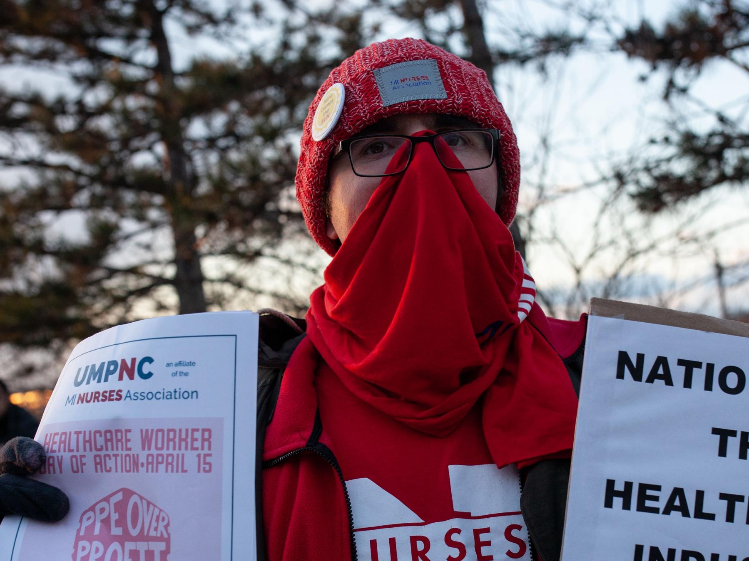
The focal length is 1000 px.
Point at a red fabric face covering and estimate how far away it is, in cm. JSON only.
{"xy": [442, 318], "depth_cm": 80.0}
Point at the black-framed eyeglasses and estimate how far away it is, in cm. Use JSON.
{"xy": [444, 148], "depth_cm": 86.1}
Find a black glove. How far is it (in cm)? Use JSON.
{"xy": [16, 493], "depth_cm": 75.5}
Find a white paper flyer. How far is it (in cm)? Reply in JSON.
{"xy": [141, 521], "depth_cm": 74.8}
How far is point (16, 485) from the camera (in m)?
0.76
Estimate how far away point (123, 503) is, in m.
0.76
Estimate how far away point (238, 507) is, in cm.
75.0
